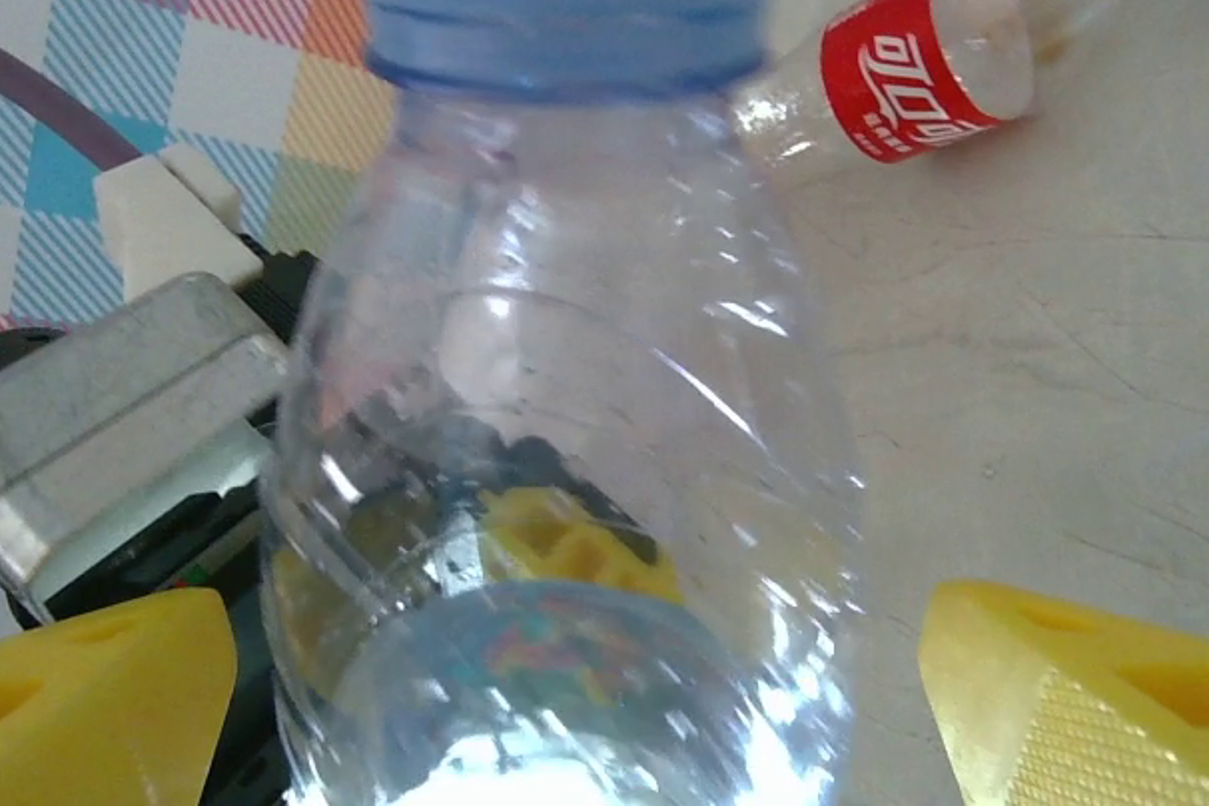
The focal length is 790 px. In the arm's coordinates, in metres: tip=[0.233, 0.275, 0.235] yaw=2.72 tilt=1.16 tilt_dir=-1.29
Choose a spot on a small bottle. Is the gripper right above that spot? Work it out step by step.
Small bottle: pixel (954, 52)
Where the gripper would land: right of the picture
Error right in the picture ≈ -0.024 m
Error up in the picture ≈ 0.167 m
Picture right, in the arm's axes = (cos(yaw), sin(yaw)) = (cos(2.72), sin(2.72)) = (-0.912, 0.409)
Picture up, in the arm's axes = (-sin(yaw), cos(yaw)) = (-0.409, -0.912)
Move = error right · picture right + error up · picture up = -0.024 · (-0.912, 0.409) + 0.167 · (-0.409, -0.912) = (-0.046, -0.162) m
Goal = tip + move = (0.233, 0.275) + (-0.046, -0.162) = (0.187, 0.113) m
Distance to move = √((-0.046)² + (-0.162)²) = 0.168 m
Lined up (within 0.02 m)? 0.168 ≥ 0.02, so no
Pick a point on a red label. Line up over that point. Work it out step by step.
Red label: pixel (896, 96)
Where the gripper would land: right of the picture
Error right in the picture ≈ -0.047 m
Error up in the picture ≈ 0.163 m
Picture right, in the arm's axes = (cos(yaw), sin(yaw)) = (cos(2.72), sin(2.72)) = (-0.912, 0.409)
Picture up, in the arm's axes = (-sin(yaw), cos(yaw)) = (-0.409, -0.912)
Move = error right · picture right + error up · picture up = -0.047 · (-0.912, 0.409) + 0.163 · (-0.409, -0.912) = (-0.024, -0.168) m
Goal = tip + move = (0.233, 0.275) + (-0.024, -0.168) = (0.209, 0.107) m
Distance to move = √((-0.024)² + (-0.168)²) = 0.170 m
Lined up before the move (within 0.02 m)? 0.170 ≥ 0.02, so no
